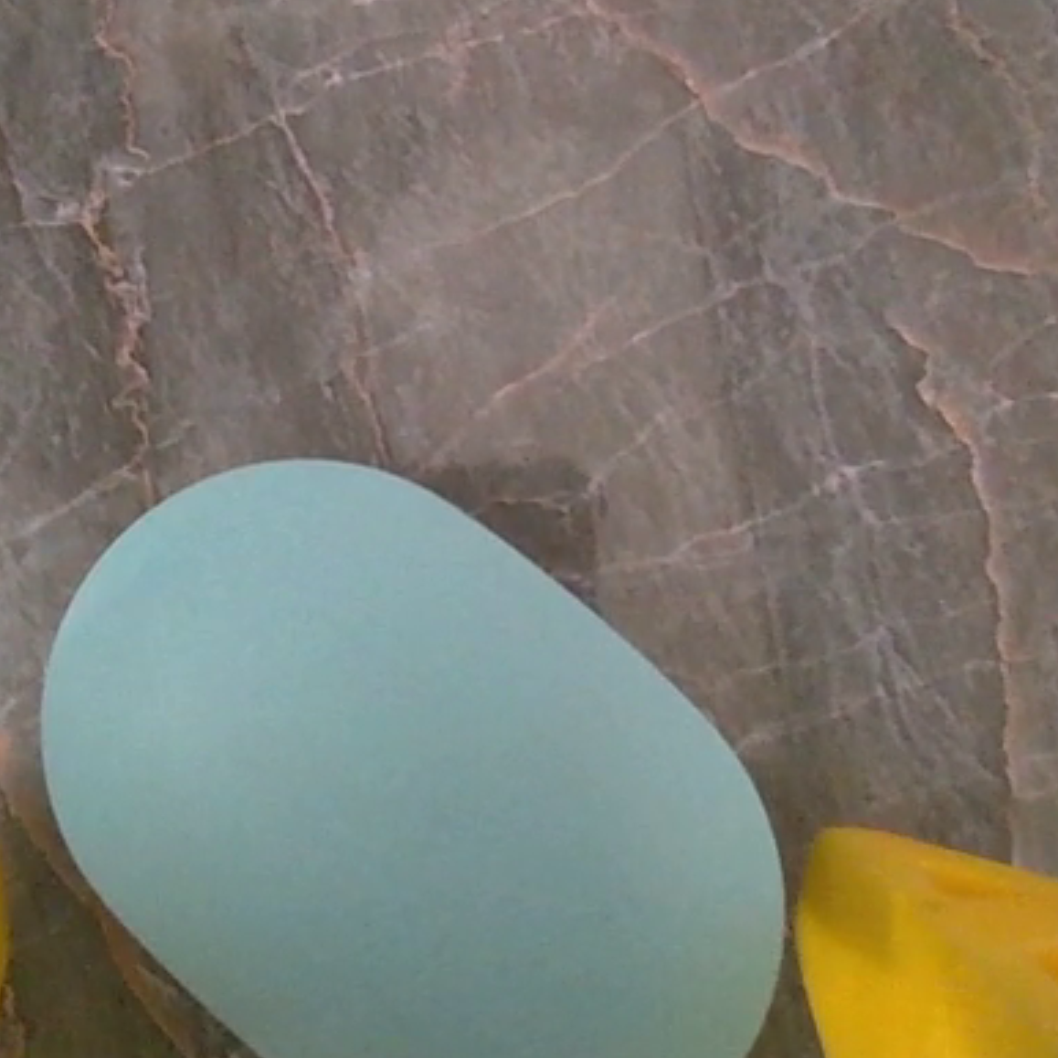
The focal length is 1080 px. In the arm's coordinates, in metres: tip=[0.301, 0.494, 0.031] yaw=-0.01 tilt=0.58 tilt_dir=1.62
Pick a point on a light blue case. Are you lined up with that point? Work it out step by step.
Light blue case: at (401, 790)
Spot straight below the gripper: (401, 881)
Error right in the picture ≈ 0.001 m
Error up in the picture ≈ 0.010 m
Picture right, in the arm's axes = (cos(yaw), sin(yaw)) = (cos(-0.01), sin(-0.01)) = (1.000, -0.010)
Picture up, in the arm's axes = (-sin(yaw), cos(yaw)) = (0.010, 1.000)
Move = error right × picture right + error up × picture up = 0.001 × (1.000, -0.010) + 0.010 × (0.010, 1.000) = (0.001, 0.010) m
Goal = tip + move = (0.301, 0.494) + (0.001, 0.010) = (0.302, 0.504) m
Length of the move = √(0.001² + 0.010²) = 0.010 m
Lined up (within 0.02 m)? 0.010 < 0.02, so yes
